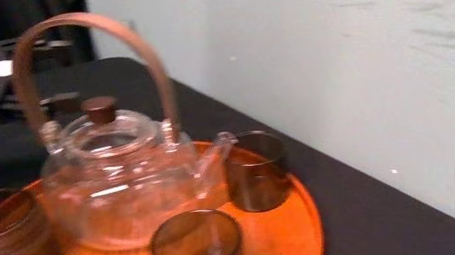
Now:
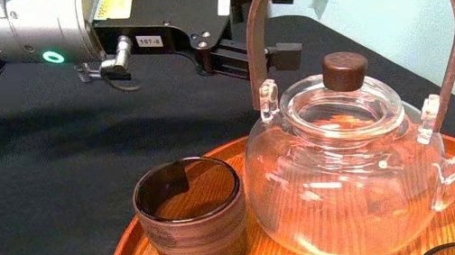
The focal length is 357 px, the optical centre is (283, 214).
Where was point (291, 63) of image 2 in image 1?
[73, 107]
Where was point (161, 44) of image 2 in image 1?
out of view
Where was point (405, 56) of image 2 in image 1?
[207, 86]
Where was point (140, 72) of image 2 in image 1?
out of view
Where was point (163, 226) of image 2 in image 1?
out of view
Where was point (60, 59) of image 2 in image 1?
out of view
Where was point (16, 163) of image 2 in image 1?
out of view
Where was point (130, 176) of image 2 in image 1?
out of view
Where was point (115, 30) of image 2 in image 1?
out of view
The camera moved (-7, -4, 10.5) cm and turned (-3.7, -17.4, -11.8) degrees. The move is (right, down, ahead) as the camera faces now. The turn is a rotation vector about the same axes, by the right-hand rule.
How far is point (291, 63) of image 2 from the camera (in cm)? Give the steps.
Match in image 1: (73, 107)
Lens distortion: small
Corrected for the turn = (73, 107) rotated by (3.7, 17.4, 11.8) degrees = (222, 68)
Parallax in x = 222 - 291 = -69 px
Pixels from centre = 222 - 283 = -61 px
Depth = (focal length * move right - pixels from centre * move ahead) / parallax = (357 * (-7) - (-61) * 10.5) / (-69) = (-2499 - (-640.5)) / (-69) = -1858.5 / (-69) = 26.9 cm
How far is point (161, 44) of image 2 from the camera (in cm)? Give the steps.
Match in image 1: out of view, so can't triangulate
Depth by eye: about 26.7 cm
